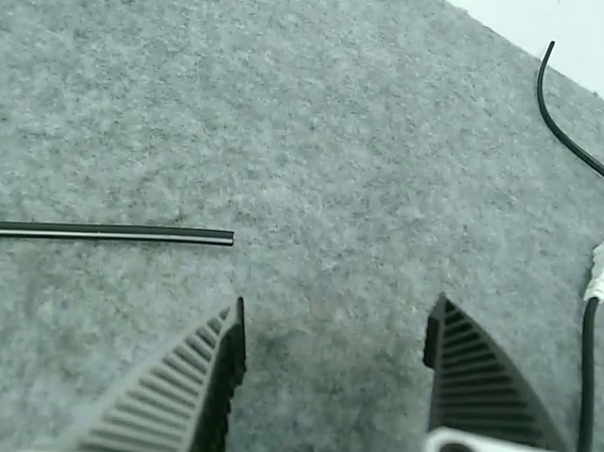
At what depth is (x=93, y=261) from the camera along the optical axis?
168mm

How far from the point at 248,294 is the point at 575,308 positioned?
17.8cm

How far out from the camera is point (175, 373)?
0.094 meters

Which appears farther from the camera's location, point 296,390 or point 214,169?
point 214,169

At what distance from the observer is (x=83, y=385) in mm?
147

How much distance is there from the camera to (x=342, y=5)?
319mm

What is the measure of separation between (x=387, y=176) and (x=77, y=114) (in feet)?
0.484

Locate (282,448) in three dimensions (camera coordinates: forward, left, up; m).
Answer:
(0.160, 0.006, -0.074)

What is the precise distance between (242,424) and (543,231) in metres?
0.208

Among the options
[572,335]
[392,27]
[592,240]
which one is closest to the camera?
[572,335]

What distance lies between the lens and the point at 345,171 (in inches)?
9.41

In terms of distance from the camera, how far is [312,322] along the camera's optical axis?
0.617 feet

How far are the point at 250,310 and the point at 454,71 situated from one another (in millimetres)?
239

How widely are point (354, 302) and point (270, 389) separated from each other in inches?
2.08

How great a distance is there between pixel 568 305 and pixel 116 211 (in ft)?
0.740

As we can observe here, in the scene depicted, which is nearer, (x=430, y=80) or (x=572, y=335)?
(x=572, y=335)

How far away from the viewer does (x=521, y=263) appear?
0.256 meters

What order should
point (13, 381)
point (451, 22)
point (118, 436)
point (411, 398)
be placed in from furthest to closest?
point (451, 22) > point (411, 398) > point (13, 381) > point (118, 436)

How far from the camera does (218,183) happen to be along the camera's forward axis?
0.673 feet

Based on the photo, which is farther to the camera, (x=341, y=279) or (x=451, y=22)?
(x=451, y=22)

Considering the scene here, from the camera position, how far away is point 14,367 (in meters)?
0.143

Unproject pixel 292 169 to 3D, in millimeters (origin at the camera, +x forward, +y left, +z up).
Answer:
(226, 5, 27)

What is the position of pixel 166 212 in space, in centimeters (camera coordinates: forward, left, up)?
(18.8, 5.3, 0.5)
